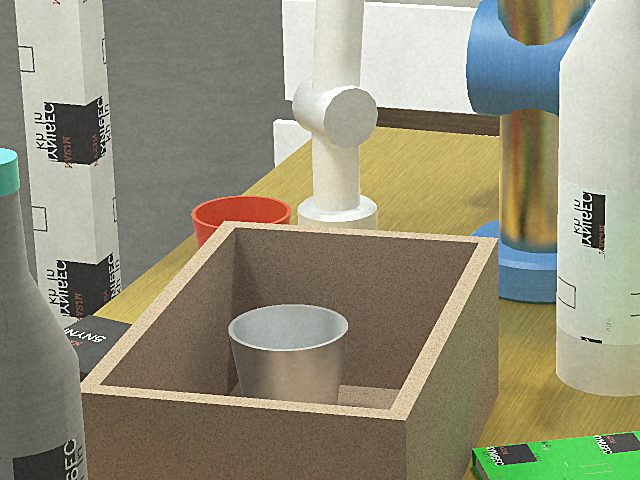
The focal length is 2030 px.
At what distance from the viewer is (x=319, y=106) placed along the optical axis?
1.692 m

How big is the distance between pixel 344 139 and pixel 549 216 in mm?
195

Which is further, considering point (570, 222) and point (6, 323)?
point (570, 222)

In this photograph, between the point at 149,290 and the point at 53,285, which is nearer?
the point at 149,290

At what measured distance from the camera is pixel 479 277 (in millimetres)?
1352

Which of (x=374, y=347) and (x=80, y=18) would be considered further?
(x=80, y=18)

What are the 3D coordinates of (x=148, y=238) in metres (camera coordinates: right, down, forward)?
(-0.315, -0.003, 3.731)

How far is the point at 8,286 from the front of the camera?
1039 mm

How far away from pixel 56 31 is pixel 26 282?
1.913 meters

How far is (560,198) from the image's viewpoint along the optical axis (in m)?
1.436

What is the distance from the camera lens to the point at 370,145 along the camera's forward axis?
2016mm

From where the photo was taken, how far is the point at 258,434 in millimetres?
1173

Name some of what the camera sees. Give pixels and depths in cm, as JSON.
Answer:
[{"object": "cup", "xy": [289, 366], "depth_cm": 134.5}]

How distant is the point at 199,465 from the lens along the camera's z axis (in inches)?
46.87

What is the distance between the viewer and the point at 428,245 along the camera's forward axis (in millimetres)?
1420

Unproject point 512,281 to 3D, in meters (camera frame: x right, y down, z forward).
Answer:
(0.153, 0.033, 1.613)

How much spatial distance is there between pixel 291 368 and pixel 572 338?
22.7 centimetres

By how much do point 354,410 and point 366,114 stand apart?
0.581 m
